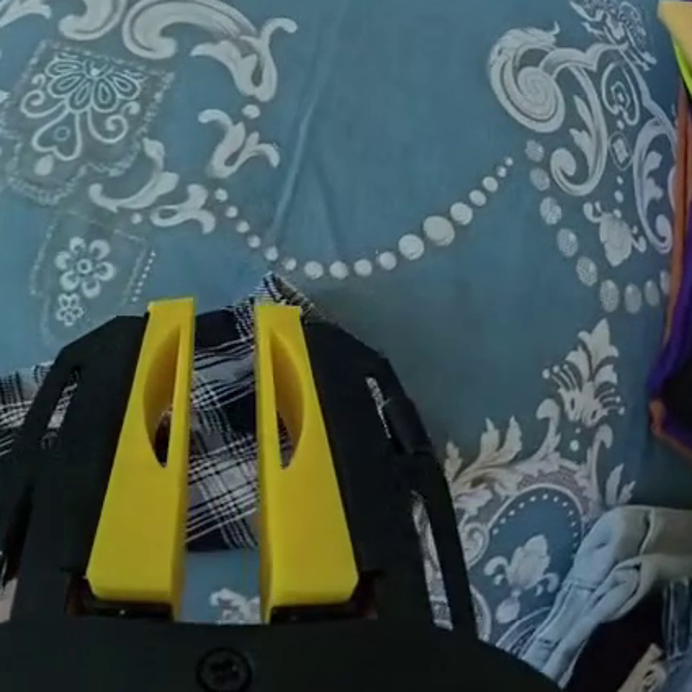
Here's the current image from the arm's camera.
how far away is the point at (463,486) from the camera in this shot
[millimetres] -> 257
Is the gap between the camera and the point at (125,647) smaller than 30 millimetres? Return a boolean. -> false
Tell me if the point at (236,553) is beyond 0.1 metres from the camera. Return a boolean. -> true
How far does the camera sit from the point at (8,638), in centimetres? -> 4.0
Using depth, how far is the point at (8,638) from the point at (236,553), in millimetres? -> 205
